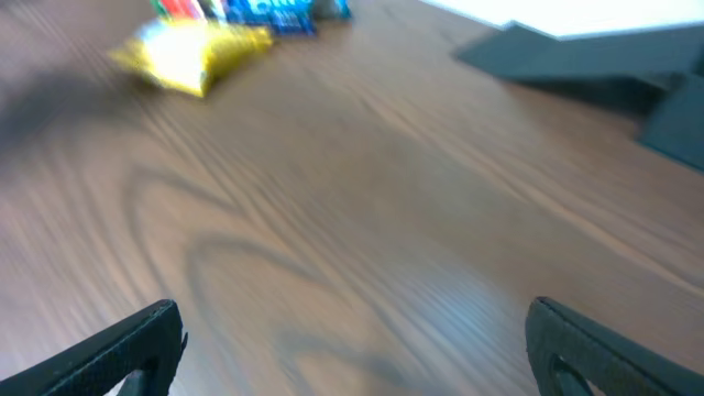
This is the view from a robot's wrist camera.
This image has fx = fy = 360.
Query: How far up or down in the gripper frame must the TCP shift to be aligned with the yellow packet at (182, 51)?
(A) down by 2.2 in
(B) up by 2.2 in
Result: (B) up by 2.2 in
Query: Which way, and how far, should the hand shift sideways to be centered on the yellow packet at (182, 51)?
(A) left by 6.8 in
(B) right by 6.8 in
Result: (A) left by 6.8 in
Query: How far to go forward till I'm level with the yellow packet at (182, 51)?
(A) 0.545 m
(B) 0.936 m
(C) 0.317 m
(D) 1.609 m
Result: (C) 0.317 m
